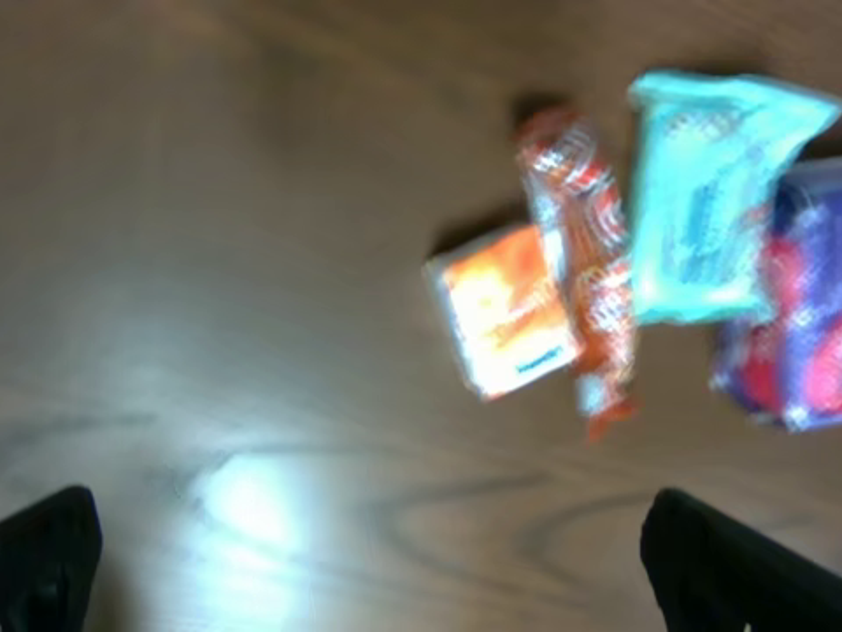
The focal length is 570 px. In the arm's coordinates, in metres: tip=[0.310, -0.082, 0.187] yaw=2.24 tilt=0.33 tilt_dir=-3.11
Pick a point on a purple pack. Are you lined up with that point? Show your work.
Purple pack: pixel (823, 367)
Going straight down, the gripper lands at: (287, 311)
Gap right in the image ~ 0.254 m
Gap up in the image ~ -0.024 m
Image right, in the arm's axes = (cos(yaw), sin(yaw)) = (cos(2.24), sin(2.24)) = (-0.620, 0.784)
Image up, in the arm's axes = (-sin(yaw), cos(yaw)) = (-0.784, -0.620)
Move = gap right * image right + gap up * image up = 0.254 * (-0.620, 0.784) + (-0.024) * (-0.784, -0.620) = (-0.139, 0.214) m
Goal = tip + move = (0.310, -0.082) + (-0.139, 0.214) = (0.171, 0.132) m
Length of the move = sqrt((-0.139)**2 + 0.214**2) = 0.255 m
Lined up (within 0.02 m)? 0.255 >= 0.02, so no
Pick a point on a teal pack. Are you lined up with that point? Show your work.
Teal pack: pixel (728, 125)
Going straight down, the gripper lands at: (287, 311)
Gap right in the image ~ 0.200 m
Gap up in the image ~ 0.090 m
Image right, in the arm's axes = (cos(yaw), sin(yaw)) = (cos(2.24), sin(2.24)) = (-0.620, 0.784)
Image up, in the arm's axes = (-sin(yaw), cos(yaw)) = (-0.784, -0.620)
Move = gap right * image right + gap up * image up = 0.200 * (-0.620, 0.784) + 0.090 * (-0.784, -0.620) = (-0.195, 0.101) m
Goal = tip + move = (0.310, -0.082) + (-0.195, 0.101) = (0.115, 0.019) m
Length of the move = sqrt((-0.195)**2 + 0.101**2) = 0.220 m
Lined up (within 0.02 m)? 0.220 >= 0.02, so no
